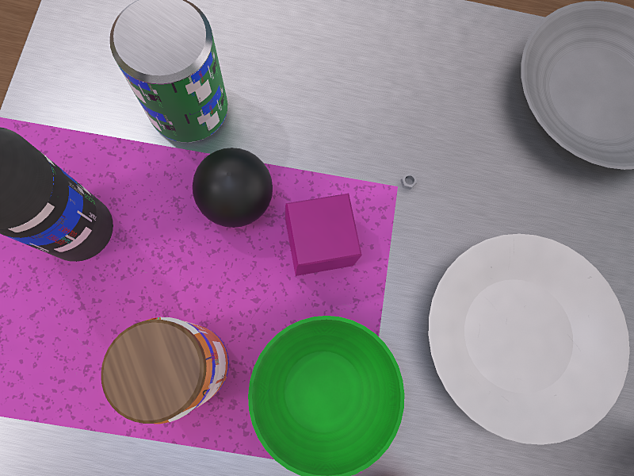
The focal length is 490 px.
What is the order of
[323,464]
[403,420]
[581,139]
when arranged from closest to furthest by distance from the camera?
[323,464] < [403,420] < [581,139]

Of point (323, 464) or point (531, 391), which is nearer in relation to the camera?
point (323, 464)

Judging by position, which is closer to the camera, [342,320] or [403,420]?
[342,320]

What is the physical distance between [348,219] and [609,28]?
35.4 cm

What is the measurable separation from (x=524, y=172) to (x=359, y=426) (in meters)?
0.281

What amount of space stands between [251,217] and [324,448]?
194 mm

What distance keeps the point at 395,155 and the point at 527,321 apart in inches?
7.57

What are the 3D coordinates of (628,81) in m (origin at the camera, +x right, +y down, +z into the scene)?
(0.316, -0.159, 0.496)

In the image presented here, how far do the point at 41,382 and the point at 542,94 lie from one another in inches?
20.55

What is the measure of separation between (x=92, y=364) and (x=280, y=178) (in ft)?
0.742

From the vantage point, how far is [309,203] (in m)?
0.394

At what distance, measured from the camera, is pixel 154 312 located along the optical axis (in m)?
0.417

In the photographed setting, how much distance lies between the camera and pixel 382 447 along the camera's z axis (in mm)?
368

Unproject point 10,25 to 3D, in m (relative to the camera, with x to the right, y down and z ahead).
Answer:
(-0.714, -0.494, 1.140)

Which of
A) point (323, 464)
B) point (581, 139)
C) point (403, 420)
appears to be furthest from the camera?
point (581, 139)

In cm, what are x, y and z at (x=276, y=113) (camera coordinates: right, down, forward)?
(-3.9, -11.9, 46.7)

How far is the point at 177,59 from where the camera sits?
35.2 cm

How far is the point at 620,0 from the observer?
1.271 metres

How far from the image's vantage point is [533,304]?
0.438m

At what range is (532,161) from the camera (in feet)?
1.554

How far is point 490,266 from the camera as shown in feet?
1.428

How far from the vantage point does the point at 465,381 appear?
41.0cm

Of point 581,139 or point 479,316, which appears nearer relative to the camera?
point 479,316
